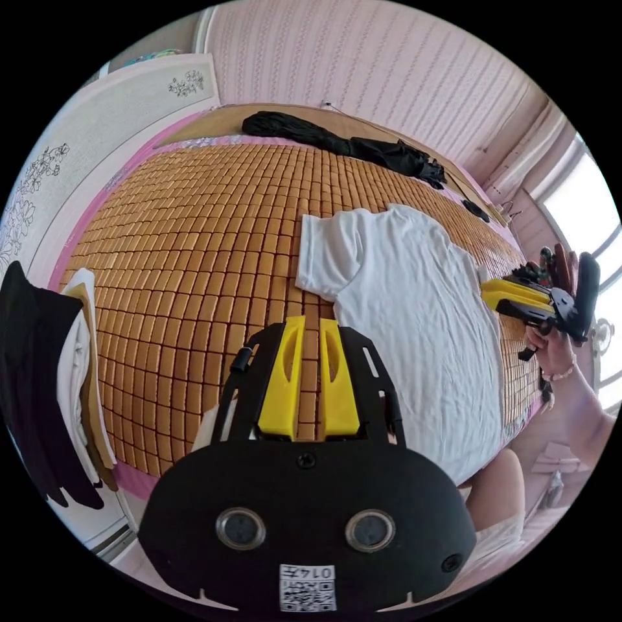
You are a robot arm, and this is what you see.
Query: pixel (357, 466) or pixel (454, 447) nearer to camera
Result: Pixel (357, 466).
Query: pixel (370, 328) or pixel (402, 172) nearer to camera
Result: Pixel (370, 328).
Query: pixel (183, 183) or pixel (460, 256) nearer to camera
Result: Pixel (183, 183).
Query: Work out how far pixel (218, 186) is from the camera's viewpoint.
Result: 350 mm.
